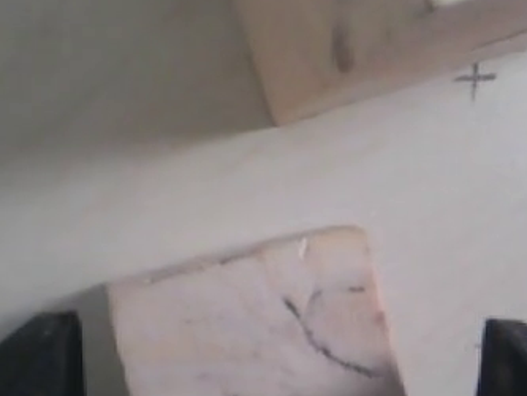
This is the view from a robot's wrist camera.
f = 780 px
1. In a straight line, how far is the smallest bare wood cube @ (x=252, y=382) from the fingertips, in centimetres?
0.9
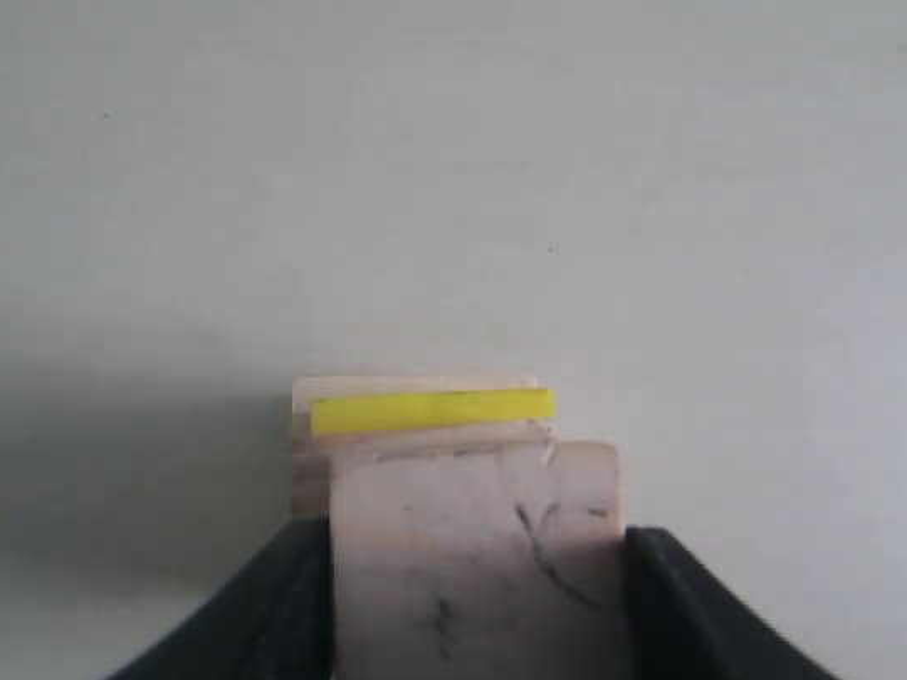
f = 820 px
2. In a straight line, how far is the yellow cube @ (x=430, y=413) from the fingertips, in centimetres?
8.2
